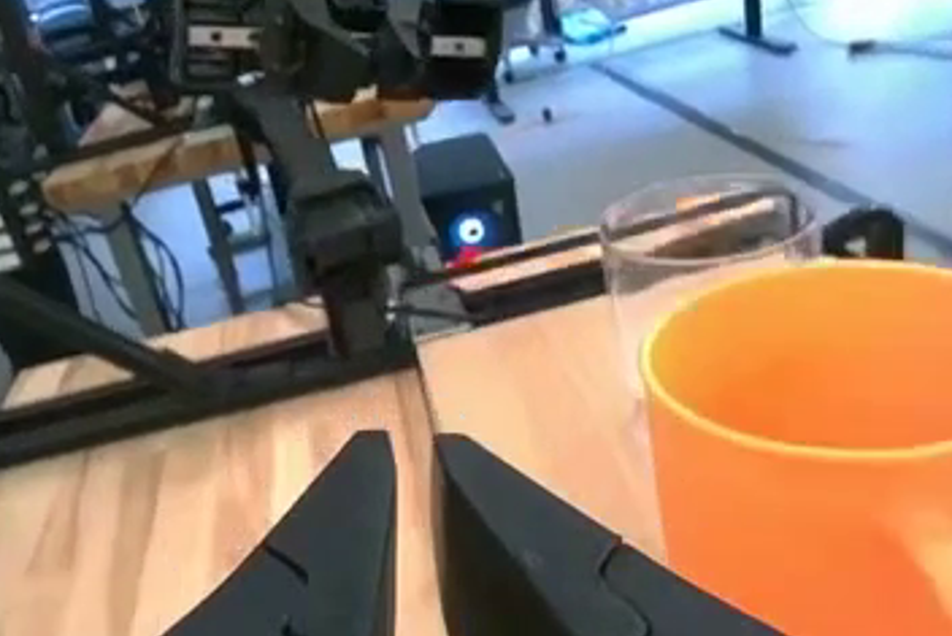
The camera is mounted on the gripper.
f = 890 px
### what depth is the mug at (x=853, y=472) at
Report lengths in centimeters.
16.5cm

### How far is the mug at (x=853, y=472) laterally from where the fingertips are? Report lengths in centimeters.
right: 8.4cm

